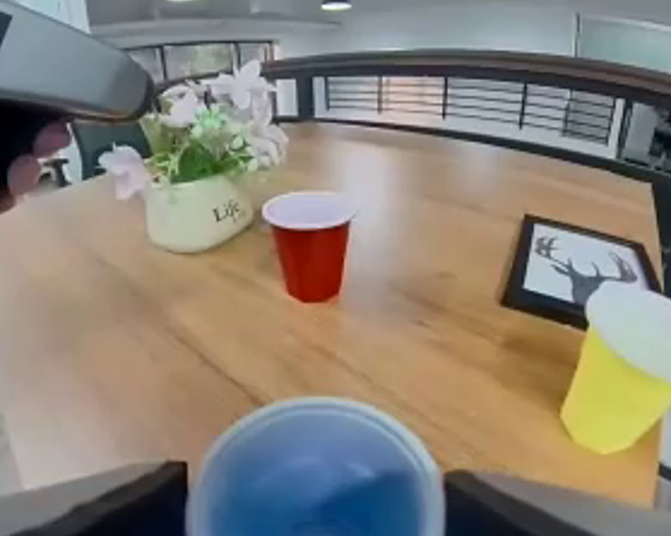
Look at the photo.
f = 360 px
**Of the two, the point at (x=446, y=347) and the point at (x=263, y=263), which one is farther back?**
point at (x=263, y=263)

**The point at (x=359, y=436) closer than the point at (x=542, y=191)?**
Yes

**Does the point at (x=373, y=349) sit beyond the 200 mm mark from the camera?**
Yes

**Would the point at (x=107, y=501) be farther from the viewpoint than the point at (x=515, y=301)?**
No

